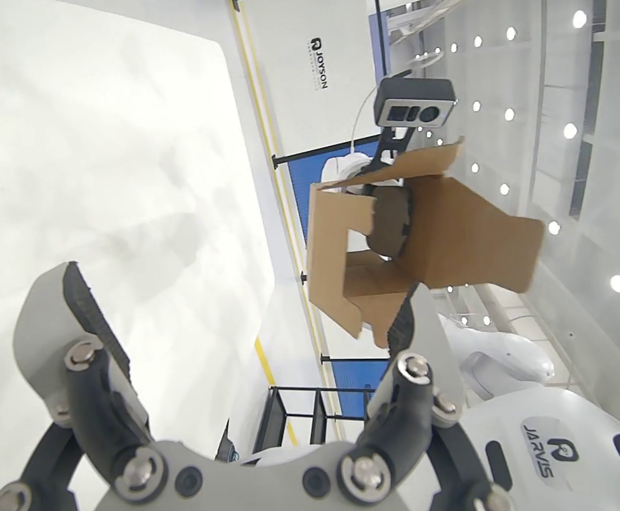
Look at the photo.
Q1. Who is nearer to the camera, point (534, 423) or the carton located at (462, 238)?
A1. the carton located at (462, 238)

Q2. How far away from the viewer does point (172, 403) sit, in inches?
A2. 13.6 in

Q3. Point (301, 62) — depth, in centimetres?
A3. 270.2 cm

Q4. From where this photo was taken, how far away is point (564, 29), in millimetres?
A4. 3762 mm

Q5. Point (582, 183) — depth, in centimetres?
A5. 398.9 cm

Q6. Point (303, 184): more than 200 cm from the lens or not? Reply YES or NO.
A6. YES

